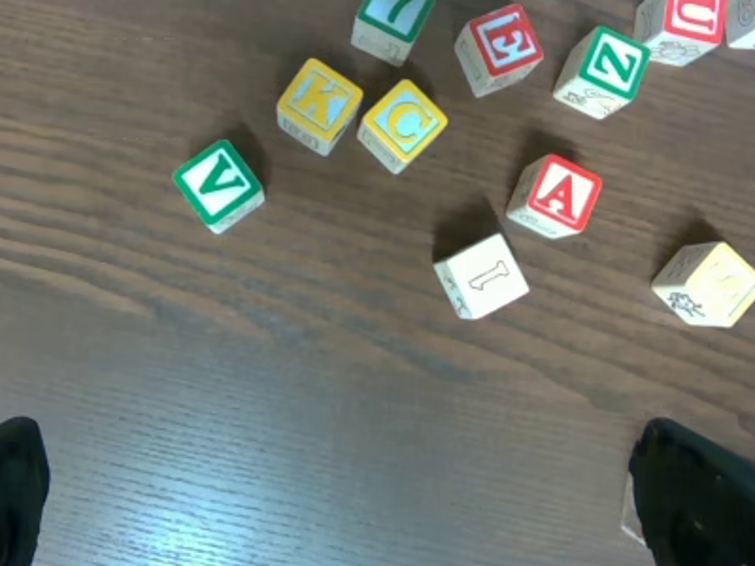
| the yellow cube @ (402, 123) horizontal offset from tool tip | 32 mm right. |
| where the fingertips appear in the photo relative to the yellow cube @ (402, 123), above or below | Below. |
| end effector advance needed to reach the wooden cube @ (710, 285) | 176 mm. |
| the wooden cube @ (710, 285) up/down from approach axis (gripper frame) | 73 mm down. |
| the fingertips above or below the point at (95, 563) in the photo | Above. |
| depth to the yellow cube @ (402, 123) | 283 mm. |
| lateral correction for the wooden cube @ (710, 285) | Right. |
